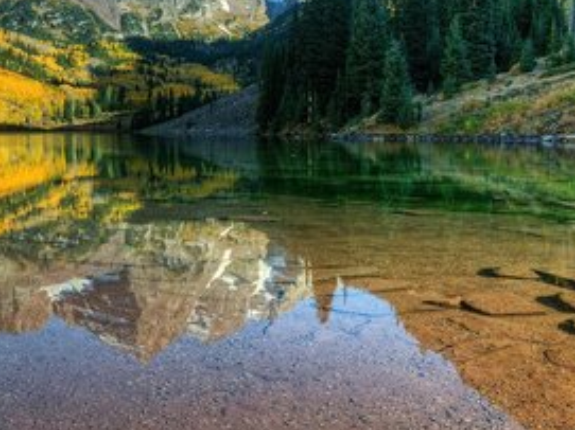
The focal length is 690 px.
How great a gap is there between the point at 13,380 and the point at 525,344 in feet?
22.8

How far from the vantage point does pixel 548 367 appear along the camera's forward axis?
8.91 meters

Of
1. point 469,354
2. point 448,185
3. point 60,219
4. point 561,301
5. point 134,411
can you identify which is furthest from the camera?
point 448,185

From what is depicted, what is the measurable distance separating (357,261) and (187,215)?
10.1 m

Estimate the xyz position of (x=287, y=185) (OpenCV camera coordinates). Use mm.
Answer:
(9, -1493, 34253)

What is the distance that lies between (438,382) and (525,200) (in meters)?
18.8

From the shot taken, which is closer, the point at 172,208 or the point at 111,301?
the point at 111,301

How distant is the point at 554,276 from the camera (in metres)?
13.7

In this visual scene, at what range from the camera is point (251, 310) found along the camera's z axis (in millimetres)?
12139

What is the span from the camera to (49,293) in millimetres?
13381

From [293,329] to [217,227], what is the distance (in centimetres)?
1058

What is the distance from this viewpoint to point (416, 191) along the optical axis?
29.6 m

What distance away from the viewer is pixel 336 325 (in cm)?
1115

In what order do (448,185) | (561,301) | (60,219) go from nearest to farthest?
(561,301) → (60,219) → (448,185)

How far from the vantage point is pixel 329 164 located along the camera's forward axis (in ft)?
158

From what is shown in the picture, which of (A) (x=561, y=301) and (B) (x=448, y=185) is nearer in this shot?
(A) (x=561, y=301)

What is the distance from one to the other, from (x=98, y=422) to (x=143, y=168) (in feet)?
149

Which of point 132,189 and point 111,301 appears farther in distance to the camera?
point 132,189

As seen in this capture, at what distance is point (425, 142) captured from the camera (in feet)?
251

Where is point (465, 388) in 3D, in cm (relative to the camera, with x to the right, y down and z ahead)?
(216, 210, 837)

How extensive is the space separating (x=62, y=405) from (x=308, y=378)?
9.80 ft

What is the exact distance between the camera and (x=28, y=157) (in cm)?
6488

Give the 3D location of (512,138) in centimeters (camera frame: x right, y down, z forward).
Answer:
(2440, -831, 7419)
